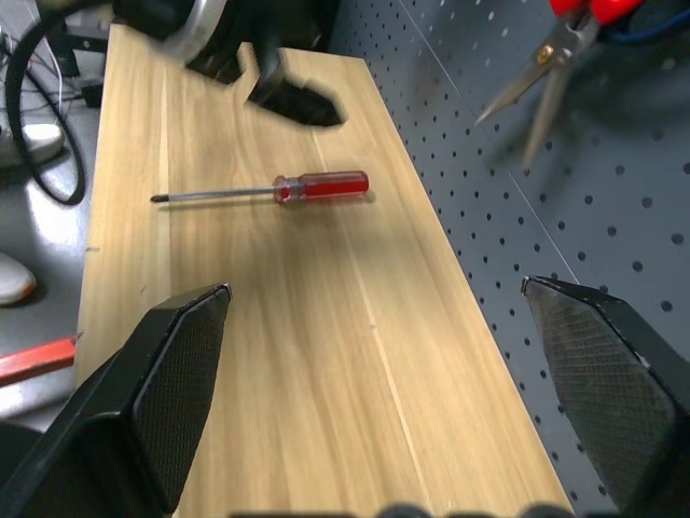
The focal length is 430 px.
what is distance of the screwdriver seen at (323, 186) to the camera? Approx. 36.8 centimetres.
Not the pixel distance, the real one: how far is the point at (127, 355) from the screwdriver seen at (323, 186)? Approx. 30.9 centimetres.
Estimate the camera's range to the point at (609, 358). Approx. 7.3 centimetres.
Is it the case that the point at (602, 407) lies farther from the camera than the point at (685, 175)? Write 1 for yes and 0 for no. 0
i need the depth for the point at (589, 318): Approx. 7.9 centimetres.
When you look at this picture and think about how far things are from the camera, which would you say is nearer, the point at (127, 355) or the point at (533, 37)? The point at (127, 355).
